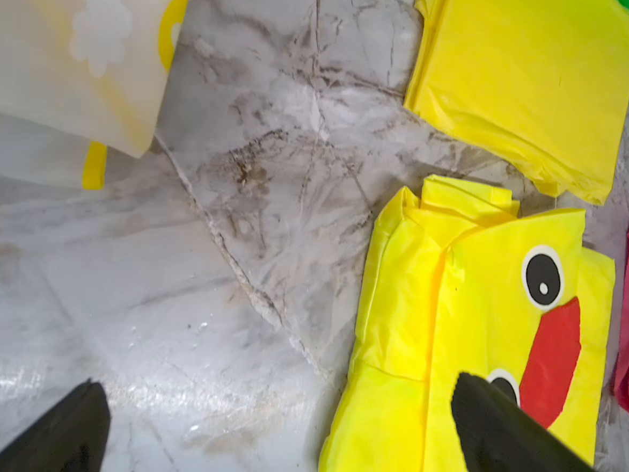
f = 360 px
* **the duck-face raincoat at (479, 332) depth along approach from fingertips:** 11.7 centimeters
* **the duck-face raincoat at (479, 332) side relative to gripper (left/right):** right
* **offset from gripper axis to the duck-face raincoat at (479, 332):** right 13.6 centimeters, down 10.6 centimeters
